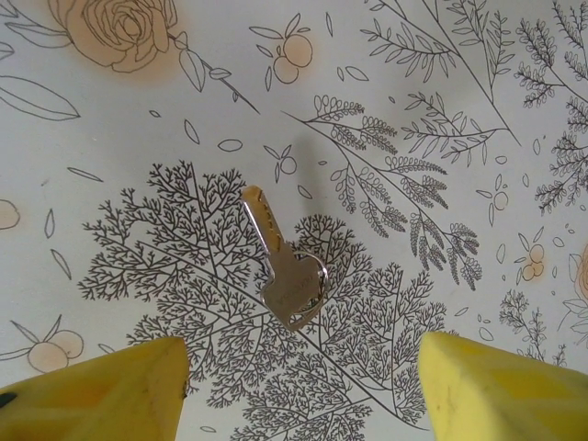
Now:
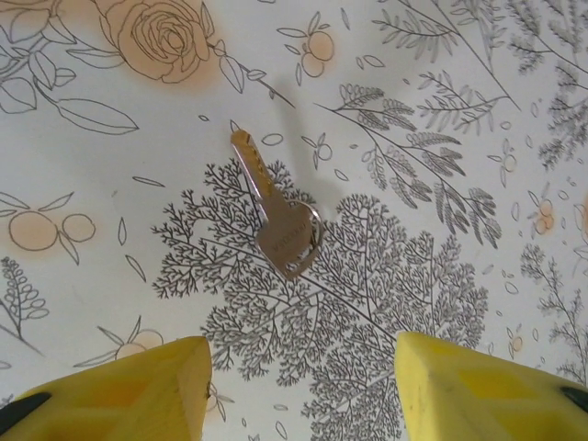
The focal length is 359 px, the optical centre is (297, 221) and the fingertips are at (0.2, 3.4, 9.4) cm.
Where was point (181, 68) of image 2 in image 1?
[135, 57]
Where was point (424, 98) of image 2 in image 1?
[410, 120]
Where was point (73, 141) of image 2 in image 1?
[4, 121]
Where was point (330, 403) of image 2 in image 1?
[264, 432]
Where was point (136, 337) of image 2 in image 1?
[53, 337]
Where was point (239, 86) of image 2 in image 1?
[199, 84]
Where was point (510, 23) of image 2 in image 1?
[520, 50]
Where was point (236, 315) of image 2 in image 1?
[169, 327]
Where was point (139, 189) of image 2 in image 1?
[73, 181]
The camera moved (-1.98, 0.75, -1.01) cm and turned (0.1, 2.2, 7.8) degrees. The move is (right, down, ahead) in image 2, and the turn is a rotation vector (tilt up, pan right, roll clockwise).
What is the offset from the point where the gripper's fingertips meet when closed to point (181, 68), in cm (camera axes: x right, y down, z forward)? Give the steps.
Same point in image 1: (135, 57)
Lens distortion: small
Corrected for the turn = (135, 57) rotated by (-0.1, -2.2, -7.8) degrees = (97, 79)
Shift in x = 97 - 181 = -84 px
Pixels from centre = 97 - 297 = -200 px
Depth = (focal length * move right - pixels from centre * move ahead) / shift = (359 * (-1.98) - (-200) * (-1.01)) / (-84) = (-710.82 - 202) / (-84) = -912.82 / (-84) = 10.9 cm
Right of the camera = (x - centre x) * depth / focal length = (181 - 297) * 10.9 / 359 = -3.5 cm
Down from the camera = (y - centre y) * depth / focal length = (68 - 221) * 10.9 / 359 = -4.6 cm
Offset = (right, down, depth) - fingertips = (-3.5, -4.6, 10.9) - (0.2, 3.4, 9.4) = (-3.7, -8.0, 1.5) cm
Between the fingers? no
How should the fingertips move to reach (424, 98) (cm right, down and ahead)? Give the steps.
Same point in image 1: (410, 120)
Lens distortion: small
Corrected for the turn = (410, 120) rotated by (-0.1, -2.2, -7.8) degrees = (381, 108)
Shift in x = 381 - 424 = -43 px
Pixels from centre = 381 - 297 = 84 px
Depth = (focal length * move right - pixels from centre * move ahead) / shift = (359 * (-1.98) - 84 * (-1.01)) / (-43) = (-710.82 - (-84.84)) / (-43) = -625.98 / (-43) = 14.6 cm
Right of the camera = (x - centre x) * depth / focal length = (424 - 297) * 14.6 / 359 = 5.2 cm
Down from the camera = (y - centre y) * depth / focal length = (98 - 221) * 14.6 / 359 = -5.0 cm
Offset = (right, down, depth) - fingertips = (5.2, -5.0, 14.6) - (0.2, 3.4, 9.4) = (5.0, -8.4, 5.2) cm
Between the fingers? no
